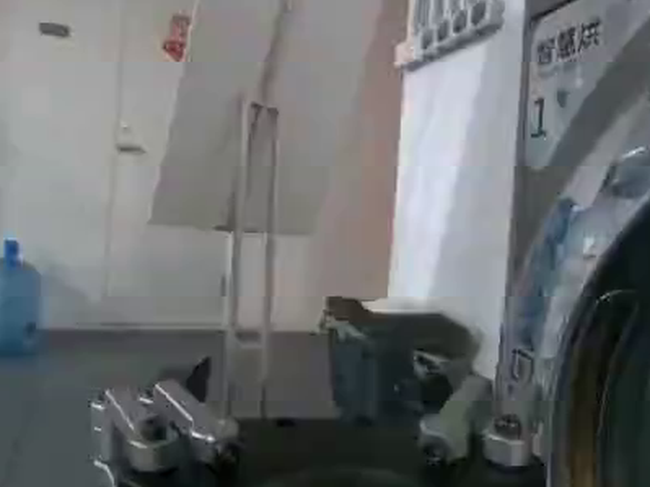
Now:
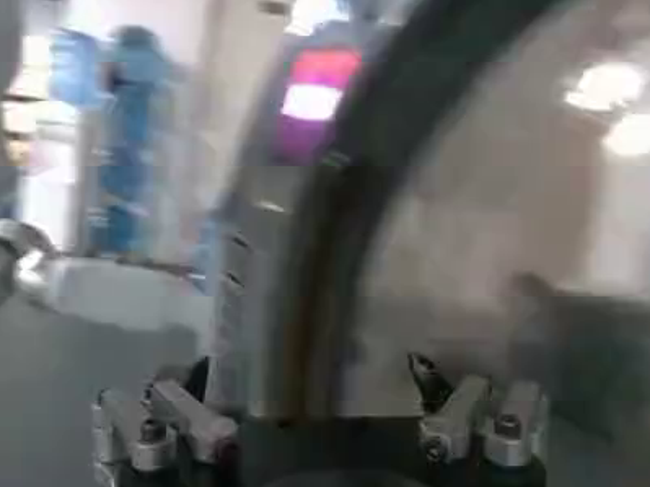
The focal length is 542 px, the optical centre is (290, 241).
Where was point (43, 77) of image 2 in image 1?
out of view
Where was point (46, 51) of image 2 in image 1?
out of view
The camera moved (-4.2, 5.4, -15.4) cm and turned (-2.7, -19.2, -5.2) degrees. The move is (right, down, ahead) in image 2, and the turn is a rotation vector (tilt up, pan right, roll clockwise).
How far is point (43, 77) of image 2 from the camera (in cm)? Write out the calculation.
In image 1: out of view, so can't triangulate
Estimated depth ≈ 254.2 cm
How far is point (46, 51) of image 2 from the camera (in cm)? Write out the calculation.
In image 1: out of view, so can't triangulate
Estimated depth ≈ 253.4 cm
